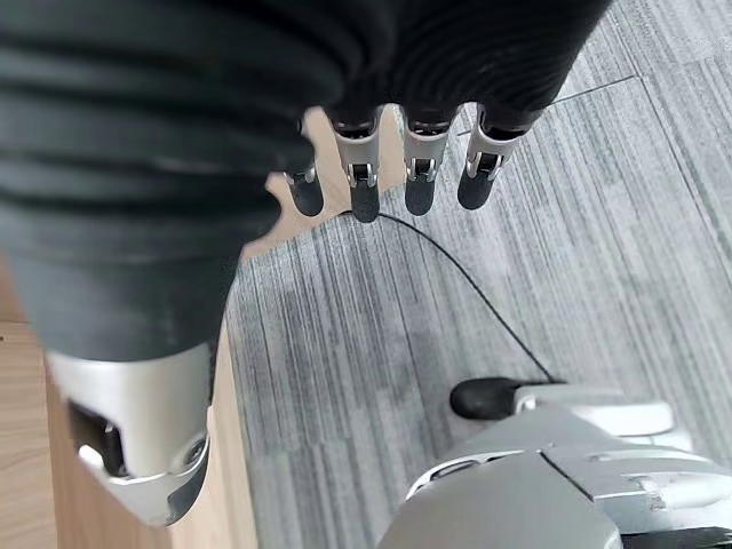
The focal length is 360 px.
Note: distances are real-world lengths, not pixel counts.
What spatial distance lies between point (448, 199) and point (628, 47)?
15.71 inches

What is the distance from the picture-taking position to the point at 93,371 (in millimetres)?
58

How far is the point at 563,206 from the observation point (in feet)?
1.981

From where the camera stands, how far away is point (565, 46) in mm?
75

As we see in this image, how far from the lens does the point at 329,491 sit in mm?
631

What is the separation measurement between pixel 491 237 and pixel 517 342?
0.597 feet

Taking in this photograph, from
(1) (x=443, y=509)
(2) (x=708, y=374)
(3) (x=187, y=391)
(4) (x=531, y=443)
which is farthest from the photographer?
(2) (x=708, y=374)

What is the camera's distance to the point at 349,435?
0.636m

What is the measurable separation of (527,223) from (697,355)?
30.3cm

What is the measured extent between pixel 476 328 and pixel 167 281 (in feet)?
1.988

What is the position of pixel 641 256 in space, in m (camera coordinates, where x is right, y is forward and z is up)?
(0.452, 0.563, 0.057)

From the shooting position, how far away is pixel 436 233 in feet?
2.136

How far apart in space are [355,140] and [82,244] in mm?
104

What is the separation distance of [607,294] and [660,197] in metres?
0.175

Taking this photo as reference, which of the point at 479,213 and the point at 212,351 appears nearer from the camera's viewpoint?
the point at 212,351

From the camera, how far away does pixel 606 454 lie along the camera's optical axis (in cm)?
15.9

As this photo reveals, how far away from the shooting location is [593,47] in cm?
63.9

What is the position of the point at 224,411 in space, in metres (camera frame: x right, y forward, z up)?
(-0.224, 0.659, -0.213)

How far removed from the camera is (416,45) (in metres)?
0.070

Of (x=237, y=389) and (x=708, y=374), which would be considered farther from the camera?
(x=237, y=389)

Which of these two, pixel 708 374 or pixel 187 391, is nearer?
pixel 187 391

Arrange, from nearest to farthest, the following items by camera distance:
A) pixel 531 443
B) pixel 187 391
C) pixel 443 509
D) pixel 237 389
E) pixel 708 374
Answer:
pixel 187 391 < pixel 443 509 < pixel 531 443 < pixel 708 374 < pixel 237 389

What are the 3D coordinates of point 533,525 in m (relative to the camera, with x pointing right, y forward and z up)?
(0.060, 0.118, -0.075)
